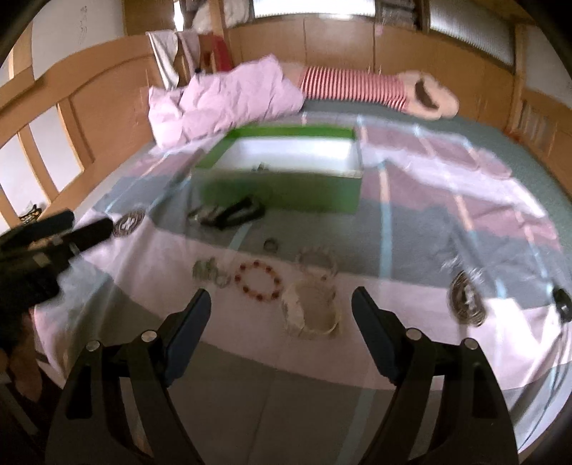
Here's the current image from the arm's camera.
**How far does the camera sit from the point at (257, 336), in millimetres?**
216

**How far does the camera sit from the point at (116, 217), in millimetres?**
391

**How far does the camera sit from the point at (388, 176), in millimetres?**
394

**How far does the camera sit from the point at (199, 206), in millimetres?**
382

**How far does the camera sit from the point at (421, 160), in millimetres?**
446

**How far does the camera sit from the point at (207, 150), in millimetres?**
555

